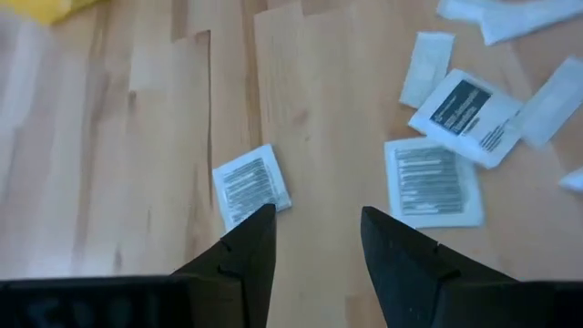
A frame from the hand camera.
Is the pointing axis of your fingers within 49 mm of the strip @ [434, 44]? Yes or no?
No
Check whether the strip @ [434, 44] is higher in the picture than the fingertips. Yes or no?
Yes.
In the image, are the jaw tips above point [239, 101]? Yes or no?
No.
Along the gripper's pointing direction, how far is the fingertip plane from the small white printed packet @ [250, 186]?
The small white printed packet @ [250, 186] is 9.8 cm ahead.
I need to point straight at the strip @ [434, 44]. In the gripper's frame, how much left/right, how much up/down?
Aligning the claw with the strip @ [434, 44] in the gripper's own frame takes 8.7 cm right and 6.6 cm up.
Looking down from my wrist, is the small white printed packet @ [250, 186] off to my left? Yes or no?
Yes
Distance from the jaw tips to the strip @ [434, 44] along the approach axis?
Something like 12.5 cm.
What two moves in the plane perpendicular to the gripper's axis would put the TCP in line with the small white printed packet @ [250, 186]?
To line the gripper up with the small white printed packet @ [250, 186] in its own frame, it should move 4.2 cm left and 3.0 cm down.
